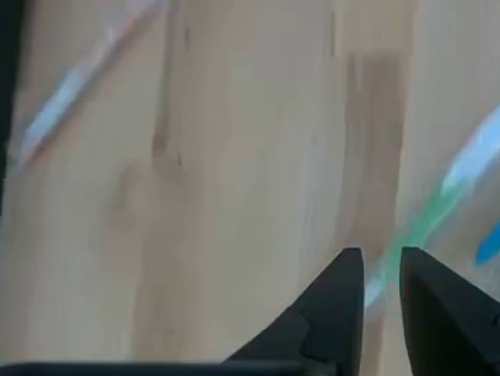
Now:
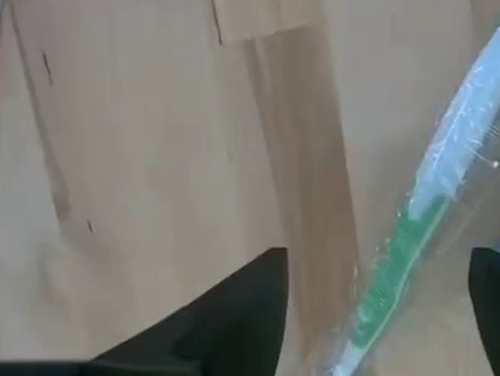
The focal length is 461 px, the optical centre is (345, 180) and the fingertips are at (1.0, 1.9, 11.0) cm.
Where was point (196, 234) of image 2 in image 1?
[268, 184]
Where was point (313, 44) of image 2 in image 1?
[399, 73]
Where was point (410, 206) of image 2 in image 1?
[441, 184]
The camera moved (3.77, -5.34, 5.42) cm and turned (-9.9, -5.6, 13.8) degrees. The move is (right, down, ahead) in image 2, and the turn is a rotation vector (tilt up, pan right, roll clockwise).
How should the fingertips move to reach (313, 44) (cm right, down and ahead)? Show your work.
Match in image 1: (399, 73)
Lens distortion: small
With the camera's turn undone = (399, 73) rotated by (9.9, 5.6, -13.8) degrees = (410, -33)
Parallax in x = 410 - 313 = 97 px
Pixels from centre = 410 - 345 = 65 px
Depth = (focal length · move right - pixels from centre · move ahead) / parallax = (461 · 3.77 - 65 · 5.42) / 97 = (1737.97 - 352.3) / 97 = 1385.67 / 97 = 14.3 cm
Right of the camera = (x - centre x) · depth / focal length = (313 - 345) · 14.3 / 461 = -1.0 cm
Down from the camera = (y - centre y) · depth / focal length = (44 - 180) · 14.3 / 461 = -4.2 cm
From the fingertips = (right, down, depth) - fingertips = (-1.0, -4.2, 14.3) - (1.0, 1.9, 11.0) = (-2.0, -6.1, 3.3) cm
Between the fingers? no
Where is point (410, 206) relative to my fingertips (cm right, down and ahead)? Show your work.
Match in image 1: (441, 184)
Lens distortion: small
With the camera's turn undone = (441, 184) rotated by (9.9, 5.6, -13.8) degrees = (479, 74)
Parallax in y = 74 - 206 = -132 px
Pixels from centre = 74 - 180 = -106 px
Depth = (focal length · move down - pixels from centre · move ahead) / parallax = (461 · (-5.34) - (-106) · 5.42) / (-132) = (-2461.74 - (-574.52)) / (-132) = -1887.22 / (-132) = 14.3 cm
Right of the camera = (x - centre x) · depth / focal length = (410 - 345) · 14.3 / 461 = 2.0 cm
Down from the camera = (y - centre y) · depth / focal length = (206 - 180) · 14.3 / 461 = 0.8 cm
From the fingertips = (right, down, depth) - fingertips = (2.0, 0.8, 14.3) - (1.0, 1.9, 11.0) = (1.0, -1.1, 3.3) cm
Between the fingers? no
